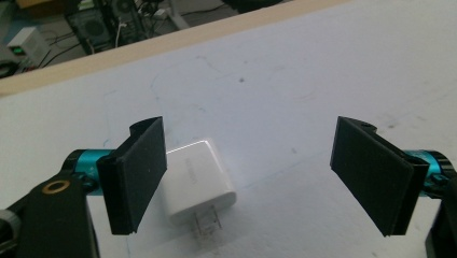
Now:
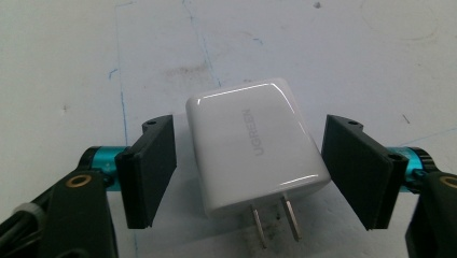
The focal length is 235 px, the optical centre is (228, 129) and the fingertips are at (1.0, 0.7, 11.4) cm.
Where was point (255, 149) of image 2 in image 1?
[192, 180]
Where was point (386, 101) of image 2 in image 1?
[282, 141]
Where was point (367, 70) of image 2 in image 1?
[272, 122]
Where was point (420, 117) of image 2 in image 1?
[302, 148]
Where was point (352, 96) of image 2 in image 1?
[262, 140]
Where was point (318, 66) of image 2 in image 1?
[242, 122]
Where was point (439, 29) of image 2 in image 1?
[316, 89]
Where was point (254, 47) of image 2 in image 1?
[200, 114]
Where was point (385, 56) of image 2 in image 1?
[284, 111]
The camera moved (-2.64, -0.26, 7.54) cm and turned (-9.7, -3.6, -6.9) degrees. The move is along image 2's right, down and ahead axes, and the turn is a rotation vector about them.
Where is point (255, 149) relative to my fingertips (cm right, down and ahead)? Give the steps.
Match in image 1: (192, 180)
Lens distortion: small
Corrected for the turn = (192, 180) rotated by (9.7, 3.6, 6.9) degrees = (204, 136)
Disparity in x = 204 - 255 = -51 px
Pixels from centre = 204 - 228 = -24 px
Depth = (focal length * move right - pixels from centre * move ahead) / disparity = (235 * (-2.64) - (-24) * 7.54) / (-51) = (-620.4 - (-180.96)) / (-51) = -439.44 / (-51) = 8.6 cm
Right of the camera = (x - centre x) * depth / focal length = (255 - 228) * 8.6 / 235 = 1.0 cm
Down from the camera = (y - centre y) * depth / focal length = (149 - 129) * 8.6 / 235 = 0.7 cm
From the fingertips = (right, down, depth) - fingertips = (1.0, 0.7, 8.6) - (1.0, 0.7, 11.4) = (0.0, 0.0, -2.8) cm
Would the fingertips close on that exact spot? maybe
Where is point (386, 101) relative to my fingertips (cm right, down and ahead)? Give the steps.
Match in image 1: (282, 141)
Lens distortion: small
Corrected for the turn = (282, 141) rotated by (9.7, 3.6, 6.9) degrees = (299, 108)
Disparity in x = 299 - 386 = -87 px
Pixels from centre = 299 - 228 = 71 px
Depth = (focal length * move right - pixels from centre * move ahead) / disparity = (235 * (-2.64) - 71 * 7.54) / (-87) = (-620.4 - 535.34) / (-87) = -1155.74 / (-87) = 13.3 cm
Right of the camera = (x - centre x) * depth / focal length = (386 - 228) * 13.3 / 235 = 8.9 cm
Down from the camera = (y - centre y) * depth / focal length = (101 - 129) * 13.3 / 235 = -1.6 cm
From the fingertips = (right, down, depth) - fingertips = (8.9, -1.6, 13.3) - (1.0, 0.7, 11.4) = (7.9, -2.3, 1.9) cm
Would the fingertips close on that exact spot? no
